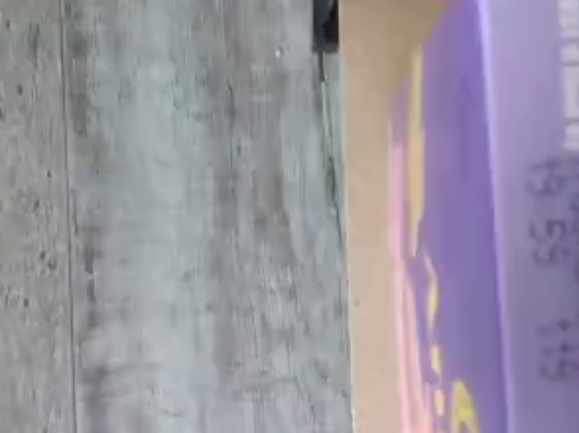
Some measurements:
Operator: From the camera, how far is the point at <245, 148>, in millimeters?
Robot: 402 millimeters.
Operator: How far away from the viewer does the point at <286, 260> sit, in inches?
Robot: 15.8 inches.
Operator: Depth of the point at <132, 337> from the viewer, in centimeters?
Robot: 40.0 centimeters.
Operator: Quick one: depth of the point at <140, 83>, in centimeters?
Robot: 40.2 centimeters.
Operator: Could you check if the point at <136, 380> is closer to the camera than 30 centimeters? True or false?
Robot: False.
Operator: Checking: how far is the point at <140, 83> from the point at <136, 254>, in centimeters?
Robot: 5.8 centimeters.
